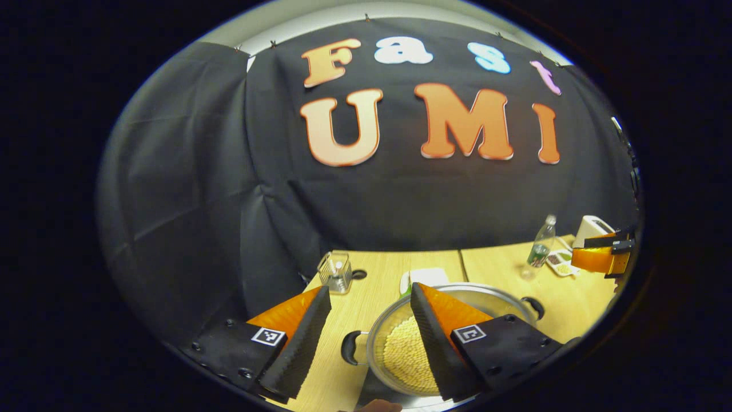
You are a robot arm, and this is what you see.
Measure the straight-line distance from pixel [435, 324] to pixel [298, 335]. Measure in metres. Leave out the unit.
0.068
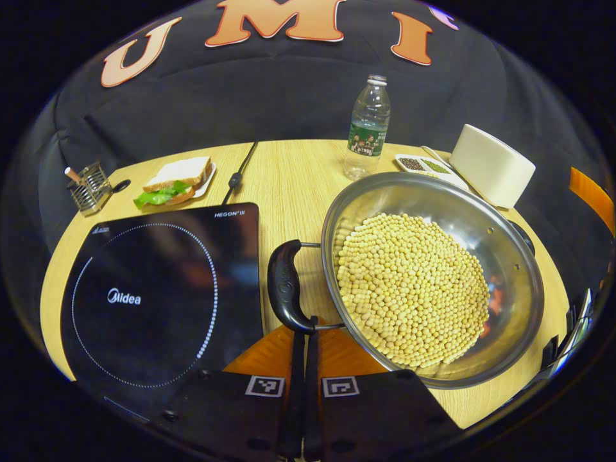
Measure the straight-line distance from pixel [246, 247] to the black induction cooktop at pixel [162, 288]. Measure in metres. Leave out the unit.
0.091
